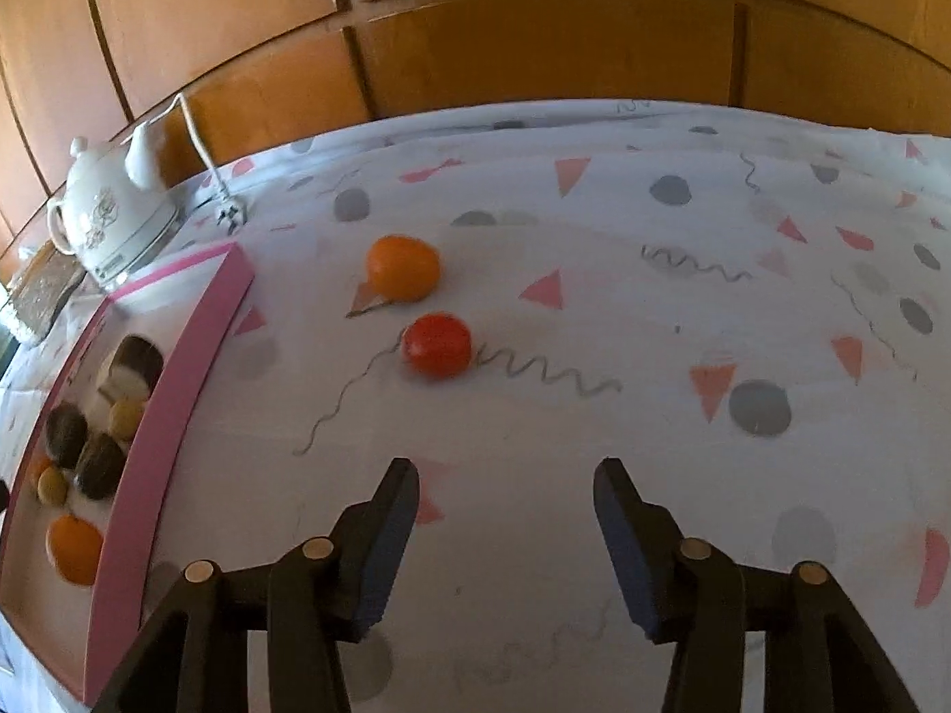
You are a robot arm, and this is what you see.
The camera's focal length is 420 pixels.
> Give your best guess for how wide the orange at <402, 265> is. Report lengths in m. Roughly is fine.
0.04 m
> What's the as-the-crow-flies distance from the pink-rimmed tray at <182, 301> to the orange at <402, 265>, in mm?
209 mm
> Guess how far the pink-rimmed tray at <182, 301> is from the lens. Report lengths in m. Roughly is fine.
0.26 m
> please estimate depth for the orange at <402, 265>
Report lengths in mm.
203 mm
